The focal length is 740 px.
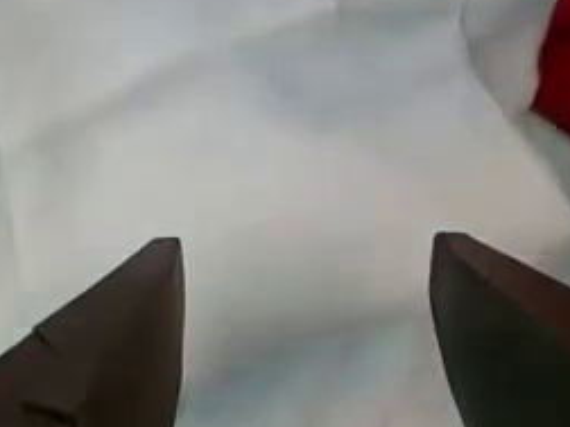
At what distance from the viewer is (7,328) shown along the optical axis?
0.13m

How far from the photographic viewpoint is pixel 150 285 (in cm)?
8.5

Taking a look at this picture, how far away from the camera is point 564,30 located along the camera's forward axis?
0.23 metres

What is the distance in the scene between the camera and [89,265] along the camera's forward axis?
0.430ft

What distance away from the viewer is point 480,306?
8.9 cm

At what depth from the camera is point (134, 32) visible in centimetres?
13.2

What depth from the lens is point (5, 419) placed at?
0.06m
